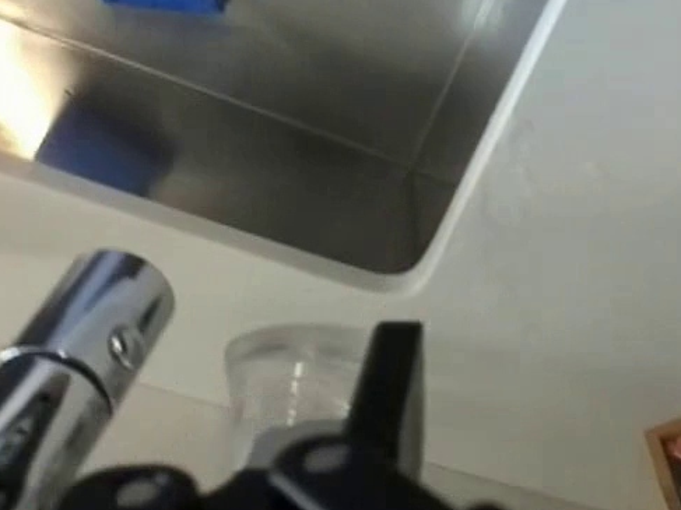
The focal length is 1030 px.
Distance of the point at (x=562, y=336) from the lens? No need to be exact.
21in
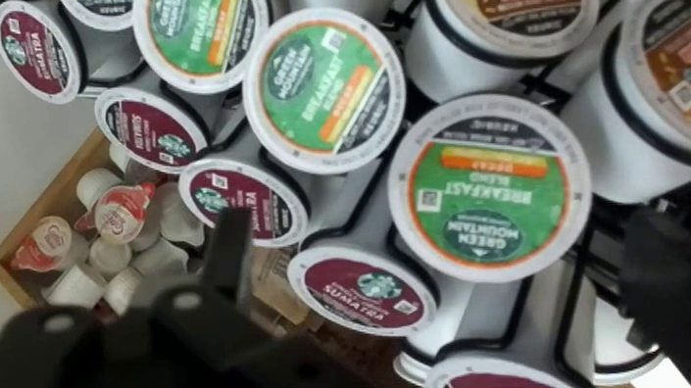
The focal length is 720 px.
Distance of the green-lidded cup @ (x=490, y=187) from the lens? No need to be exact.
7in
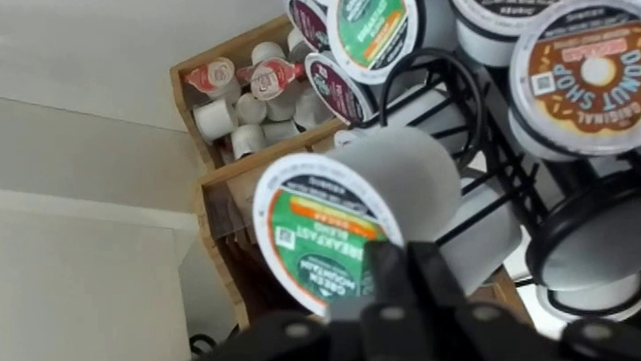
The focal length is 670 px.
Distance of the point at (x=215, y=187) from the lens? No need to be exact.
18in
